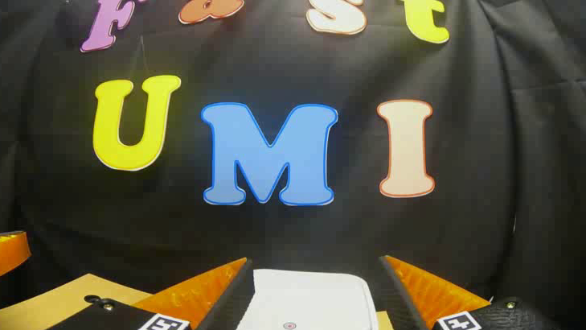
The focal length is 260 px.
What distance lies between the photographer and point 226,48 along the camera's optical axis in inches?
23.73

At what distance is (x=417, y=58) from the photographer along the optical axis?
0.62 meters

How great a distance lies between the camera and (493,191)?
1.935 feet

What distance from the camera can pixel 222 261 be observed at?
0.63m

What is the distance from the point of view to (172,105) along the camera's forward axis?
0.60 meters

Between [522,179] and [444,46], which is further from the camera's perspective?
[444,46]

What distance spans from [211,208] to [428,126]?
2.041ft

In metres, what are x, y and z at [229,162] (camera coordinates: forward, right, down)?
(0.619, -0.156, -0.007)

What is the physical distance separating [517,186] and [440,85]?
435 mm

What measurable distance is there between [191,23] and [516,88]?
1.04 meters

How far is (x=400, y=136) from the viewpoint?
621 mm

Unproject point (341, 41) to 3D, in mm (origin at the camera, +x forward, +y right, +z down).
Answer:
(613, 124, -378)

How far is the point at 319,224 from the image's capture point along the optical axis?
2.065 feet

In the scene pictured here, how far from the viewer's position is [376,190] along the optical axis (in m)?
0.63

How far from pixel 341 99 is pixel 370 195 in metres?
0.29

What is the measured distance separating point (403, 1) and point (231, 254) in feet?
3.30

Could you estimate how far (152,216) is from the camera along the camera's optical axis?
61.5cm

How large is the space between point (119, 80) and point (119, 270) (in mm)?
645

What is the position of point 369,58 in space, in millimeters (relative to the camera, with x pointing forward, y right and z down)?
(613, 200, -324)
